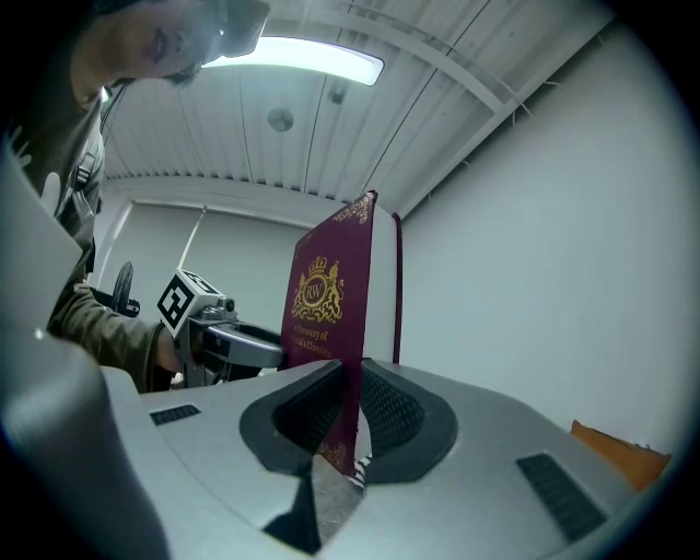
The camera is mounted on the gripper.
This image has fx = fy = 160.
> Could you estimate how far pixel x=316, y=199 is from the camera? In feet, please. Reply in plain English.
The scene depth at pixel x=316, y=199 is 7.0 feet.
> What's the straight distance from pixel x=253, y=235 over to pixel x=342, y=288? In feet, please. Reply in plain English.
The real-world distance between pixel x=253, y=235 and pixel x=342, y=288 is approximately 7.8 feet.
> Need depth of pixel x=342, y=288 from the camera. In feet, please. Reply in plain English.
Seen from the camera, pixel x=342, y=288 lies at a depth of 0.4 feet.
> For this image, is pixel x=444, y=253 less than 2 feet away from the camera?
No
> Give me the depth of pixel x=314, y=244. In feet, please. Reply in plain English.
The distance between the lens and pixel x=314, y=244 is 0.5 feet.
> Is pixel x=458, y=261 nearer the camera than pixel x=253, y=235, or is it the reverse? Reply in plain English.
Out of pixel x=458, y=261 and pixel x=253, y=235, closest to the camera is pixel x=458, y=261.
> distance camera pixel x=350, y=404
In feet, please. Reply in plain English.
The z-distance from the camera to pixel x=350, y=404 is 0.3 feet.
